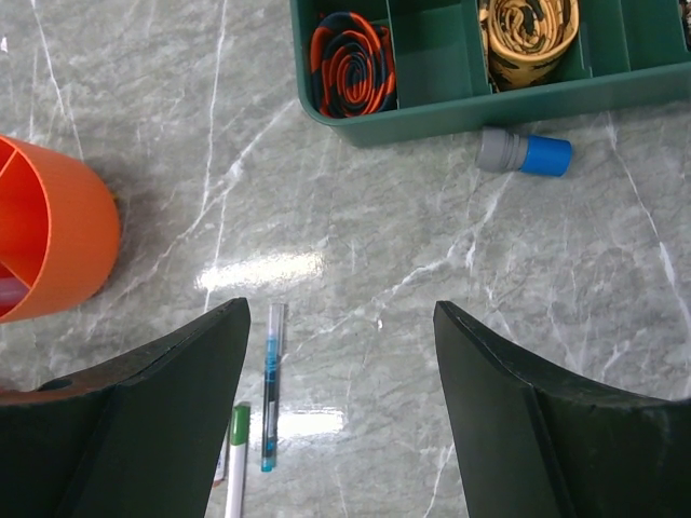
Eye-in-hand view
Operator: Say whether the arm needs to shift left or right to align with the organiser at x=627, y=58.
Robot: It's right for the organiser at x=627, y=58.
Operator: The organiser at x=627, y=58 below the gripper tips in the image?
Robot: No.
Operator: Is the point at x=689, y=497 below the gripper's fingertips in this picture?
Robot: Yes.
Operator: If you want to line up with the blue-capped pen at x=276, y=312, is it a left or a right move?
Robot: Should be left.
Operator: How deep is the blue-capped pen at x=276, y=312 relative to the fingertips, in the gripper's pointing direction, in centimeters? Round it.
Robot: That'd be 11 centimeters.
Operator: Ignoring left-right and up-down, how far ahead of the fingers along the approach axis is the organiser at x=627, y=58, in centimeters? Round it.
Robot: About 24 centimeters.
